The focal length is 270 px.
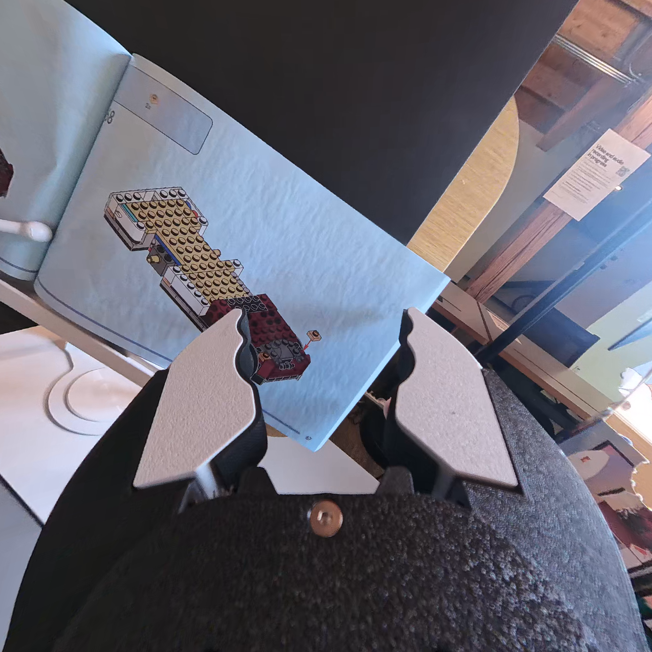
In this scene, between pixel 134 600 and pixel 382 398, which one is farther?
pixel 382 398

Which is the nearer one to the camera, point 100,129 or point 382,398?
point 100,129

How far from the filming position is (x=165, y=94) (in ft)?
0.393

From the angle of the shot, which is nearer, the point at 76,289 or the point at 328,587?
the point at 328,587

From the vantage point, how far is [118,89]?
0.126 meters

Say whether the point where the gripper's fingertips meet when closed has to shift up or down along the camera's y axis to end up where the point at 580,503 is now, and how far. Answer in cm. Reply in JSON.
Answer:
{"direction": "down", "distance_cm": 4.4}

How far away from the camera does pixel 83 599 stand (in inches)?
1.71

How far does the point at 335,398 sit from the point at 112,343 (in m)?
0.127

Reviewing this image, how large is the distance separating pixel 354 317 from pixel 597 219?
4.496 meters

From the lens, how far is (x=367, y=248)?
0.138m

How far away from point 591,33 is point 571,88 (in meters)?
0.870

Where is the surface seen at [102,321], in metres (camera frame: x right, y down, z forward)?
(-0.116, -0.002, 0.142)

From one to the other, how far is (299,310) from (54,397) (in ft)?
0.872

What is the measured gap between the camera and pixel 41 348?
277 millimetres

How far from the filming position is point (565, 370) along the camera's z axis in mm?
1681

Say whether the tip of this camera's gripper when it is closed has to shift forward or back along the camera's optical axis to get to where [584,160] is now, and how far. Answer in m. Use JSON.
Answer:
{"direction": "forward", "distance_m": 1.555}

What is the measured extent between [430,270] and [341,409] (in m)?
0.092

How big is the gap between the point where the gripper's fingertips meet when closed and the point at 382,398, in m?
1.514

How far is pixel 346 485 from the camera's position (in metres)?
0.347

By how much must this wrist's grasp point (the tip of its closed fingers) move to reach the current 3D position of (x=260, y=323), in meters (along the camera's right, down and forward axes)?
(-0.035, 0.007, 0.003)

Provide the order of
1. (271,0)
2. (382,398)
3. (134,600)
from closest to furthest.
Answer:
(134,600) < (271,0) < (382,398)

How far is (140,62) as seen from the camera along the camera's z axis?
0.121 m

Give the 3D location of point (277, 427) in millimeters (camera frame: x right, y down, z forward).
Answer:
(-29, 60, 164)

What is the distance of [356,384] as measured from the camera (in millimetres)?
158

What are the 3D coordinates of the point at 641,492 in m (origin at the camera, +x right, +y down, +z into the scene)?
(0.194, 0.102, 0.168)

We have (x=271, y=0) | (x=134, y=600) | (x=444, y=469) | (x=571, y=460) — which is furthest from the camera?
(x=571, y=460)

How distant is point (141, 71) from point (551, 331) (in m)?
2.288
